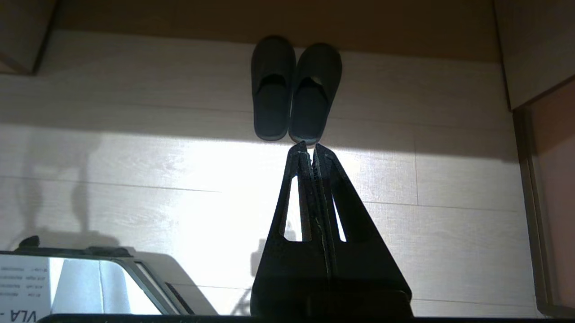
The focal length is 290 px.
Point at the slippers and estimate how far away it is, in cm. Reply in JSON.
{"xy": [298, 87], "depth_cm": 67.9}
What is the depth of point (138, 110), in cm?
68.8
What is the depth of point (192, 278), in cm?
59.5
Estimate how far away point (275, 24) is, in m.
0.761
